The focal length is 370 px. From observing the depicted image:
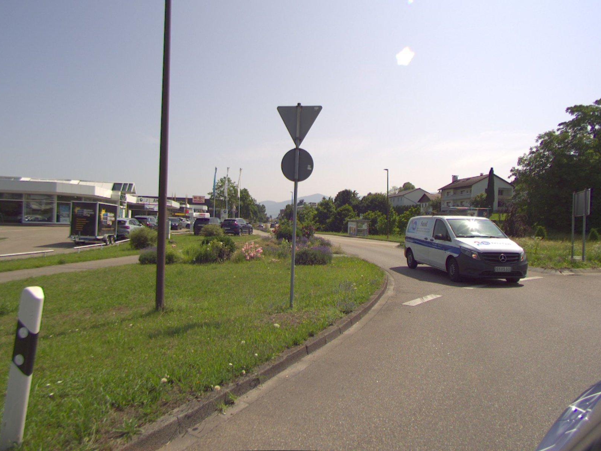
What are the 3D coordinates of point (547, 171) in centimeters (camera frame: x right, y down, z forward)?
(3818, -811, 5981)

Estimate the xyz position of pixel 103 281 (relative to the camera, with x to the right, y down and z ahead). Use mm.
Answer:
(-5249, 1442, 9689)

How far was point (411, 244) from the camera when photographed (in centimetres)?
1402

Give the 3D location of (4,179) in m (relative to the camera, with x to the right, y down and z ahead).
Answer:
(-30.80, -4.66, 37.21)

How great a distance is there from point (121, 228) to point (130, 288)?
1899 centimetres

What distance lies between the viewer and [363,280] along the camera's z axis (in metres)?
9.12

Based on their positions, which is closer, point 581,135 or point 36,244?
point 36,244

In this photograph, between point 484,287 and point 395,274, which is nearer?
point 484,287

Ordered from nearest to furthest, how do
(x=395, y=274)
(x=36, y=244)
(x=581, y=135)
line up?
(x=395, y=274) → (x=36, y=244) → (x=581, y=135)

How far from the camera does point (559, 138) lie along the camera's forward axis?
206 ft

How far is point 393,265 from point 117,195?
4375cm

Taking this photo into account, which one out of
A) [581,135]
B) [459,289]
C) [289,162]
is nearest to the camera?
[289,162]

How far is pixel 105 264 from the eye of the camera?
13.5m

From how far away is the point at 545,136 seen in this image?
205ft

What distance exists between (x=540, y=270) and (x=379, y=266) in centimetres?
585

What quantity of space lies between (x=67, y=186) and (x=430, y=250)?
132 feet

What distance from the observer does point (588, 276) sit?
472 inches

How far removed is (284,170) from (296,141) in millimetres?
536

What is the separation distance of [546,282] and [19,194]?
5661cm

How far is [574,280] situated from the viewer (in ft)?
36.1

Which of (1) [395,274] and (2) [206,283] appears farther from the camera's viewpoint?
(1) [395,274]

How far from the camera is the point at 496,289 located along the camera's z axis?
913cm

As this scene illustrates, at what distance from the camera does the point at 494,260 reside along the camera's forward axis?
33.1 feet
